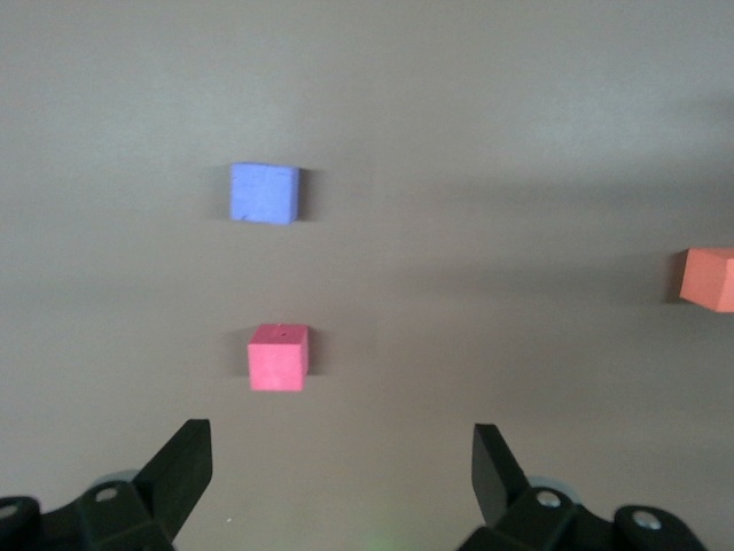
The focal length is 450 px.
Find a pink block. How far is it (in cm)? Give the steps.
Position in the image: (279, 344)
Opposite edges: (278, 324), (278, 390)
Size in pixels = 390 - 324 = 66 px
Physical size ≈ 8.1 cm
Depth = focal length × physical size / size in pixels = 450 × 8.1 / 66 = 55.2 cm
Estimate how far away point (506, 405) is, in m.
0.60
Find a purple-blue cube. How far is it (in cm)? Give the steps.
Position in the image: (264, 188)
Opposite edges: (231, 191), (298, 196)
Size in pixels = √((298 - 231)² + (196 - 191)²) = 67 px
Physical size ≈ 6.8 cm
Depth = focal length × physical size / size in pixels = 450 × 6.8 / 67 = 45.7 cm
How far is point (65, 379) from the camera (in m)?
0.57
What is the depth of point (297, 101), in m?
0.49
